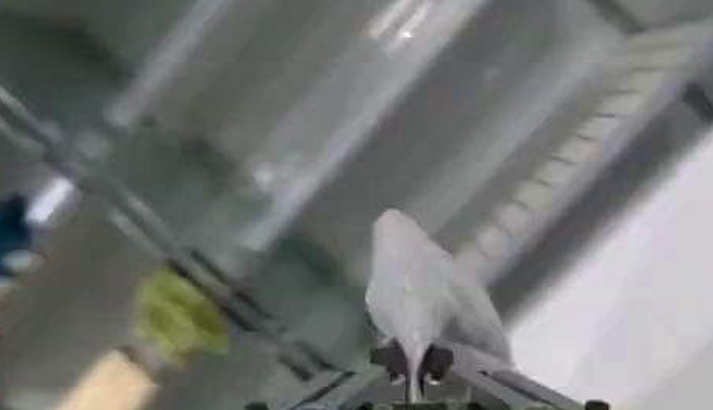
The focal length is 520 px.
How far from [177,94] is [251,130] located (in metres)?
0.24

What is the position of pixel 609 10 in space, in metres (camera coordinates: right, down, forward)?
(0.603, -0.464, 1.219)

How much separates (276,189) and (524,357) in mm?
908

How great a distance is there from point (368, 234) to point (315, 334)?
0.962 ft

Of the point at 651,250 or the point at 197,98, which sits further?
the point at 197,98

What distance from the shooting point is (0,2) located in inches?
42.70

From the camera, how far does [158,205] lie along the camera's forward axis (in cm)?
89.7

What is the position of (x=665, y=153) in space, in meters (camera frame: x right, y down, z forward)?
(0.780, -0.130, 1.268)

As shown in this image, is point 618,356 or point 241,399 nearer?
point 618,356

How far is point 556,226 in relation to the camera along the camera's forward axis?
4.329 feet

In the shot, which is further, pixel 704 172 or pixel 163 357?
pixel 163 357

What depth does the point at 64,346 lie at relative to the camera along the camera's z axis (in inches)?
57.39

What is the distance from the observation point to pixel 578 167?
3.099 feet

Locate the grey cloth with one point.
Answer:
(420, 287)

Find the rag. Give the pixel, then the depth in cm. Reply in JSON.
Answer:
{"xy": [178, 312], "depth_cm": 98.9}

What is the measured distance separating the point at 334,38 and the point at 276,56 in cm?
14.9

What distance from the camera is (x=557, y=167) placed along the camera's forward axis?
103.2 cm

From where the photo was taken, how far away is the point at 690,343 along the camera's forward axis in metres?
0.38

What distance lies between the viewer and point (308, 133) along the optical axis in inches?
52.09
